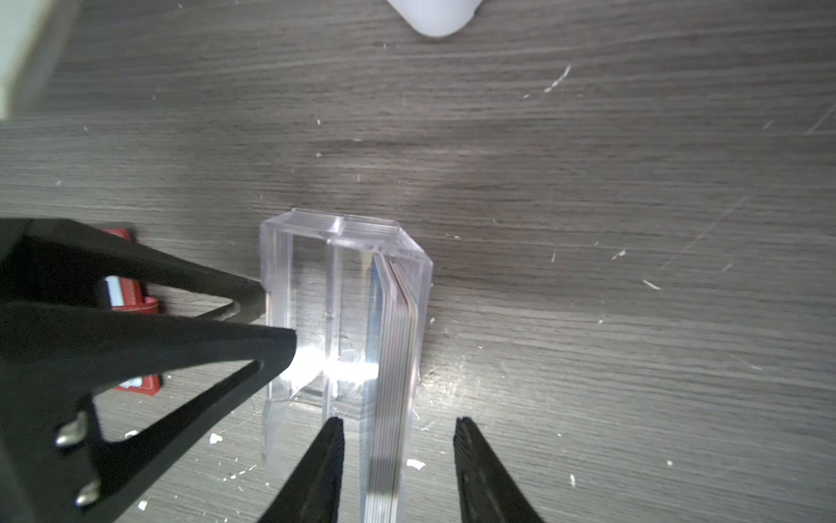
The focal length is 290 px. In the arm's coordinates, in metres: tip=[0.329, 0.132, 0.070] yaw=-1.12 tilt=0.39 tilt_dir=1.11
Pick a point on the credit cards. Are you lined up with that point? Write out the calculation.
Credit cards: at (397, 339)
Spot straight below the gripper: (409, 430)
Gap right in the picture ≈ -0.001 m
Gap up in the picture ≈ 0.032 m
Picture right, in the arm's axes = (cos(yaw), sin(yaw)) = (cos(-1.12), sin(-1.12)) = (0.436, -0.900)
Picture up, in the arm's axes = (-sin(yaw), cos(yaw)) = (0.900, 0.436)
Move = gap right × picture right + gap up × picture up = -0.001 × (0.436, -0.900) + 0.032 × (0.900, 0.436) = (0.028, 0.015) m
Goal = tip + move = (0.329, 0.132) + (0.028, 0.015) = (0.357, 0.147) m
Distance to move = √(0.028² + 0.015²) = 0.032 m
Lined up (within 0.02 m)? 0.032 ≥ 0.02, so no
